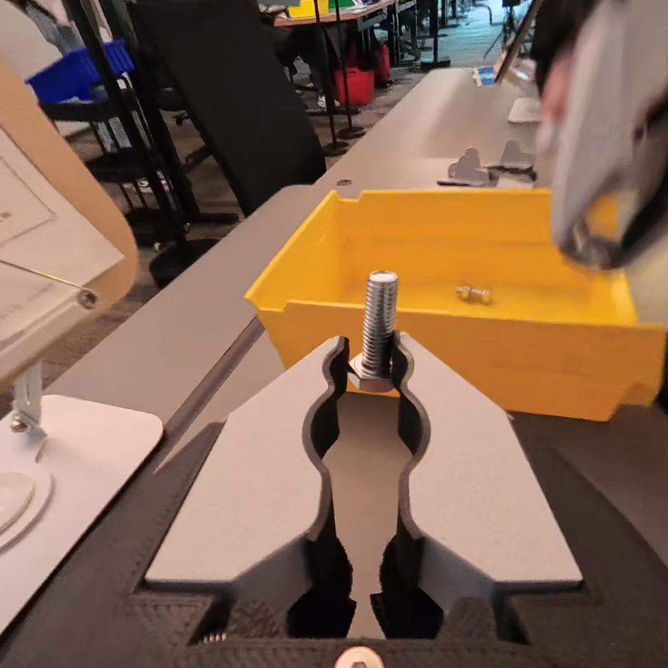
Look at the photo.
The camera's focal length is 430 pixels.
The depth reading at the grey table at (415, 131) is 112.1 centimetres.
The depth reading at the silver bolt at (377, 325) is 12.9 centimetres.
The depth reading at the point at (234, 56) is 99.7 centimetres.
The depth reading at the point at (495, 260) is 45.6 centimetres.
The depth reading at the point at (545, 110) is 17.2 centimetres.
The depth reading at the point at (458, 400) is 9.7 centimetres.
